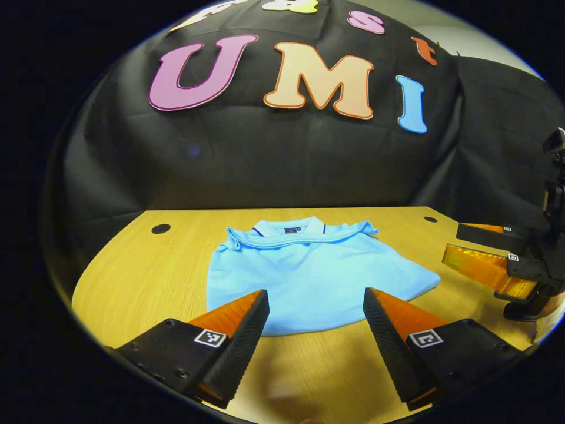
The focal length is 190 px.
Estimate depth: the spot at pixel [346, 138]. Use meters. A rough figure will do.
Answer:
Maybe 0.50 m.
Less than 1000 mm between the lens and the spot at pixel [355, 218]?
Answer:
yes
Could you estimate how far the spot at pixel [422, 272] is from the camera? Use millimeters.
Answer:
Estimated at 225 mm.
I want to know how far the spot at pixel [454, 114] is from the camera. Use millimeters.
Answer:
Somewhere near 474 mm.
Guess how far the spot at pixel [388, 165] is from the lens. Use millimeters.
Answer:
The depth is 553 mm.
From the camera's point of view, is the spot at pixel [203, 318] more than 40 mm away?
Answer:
yes
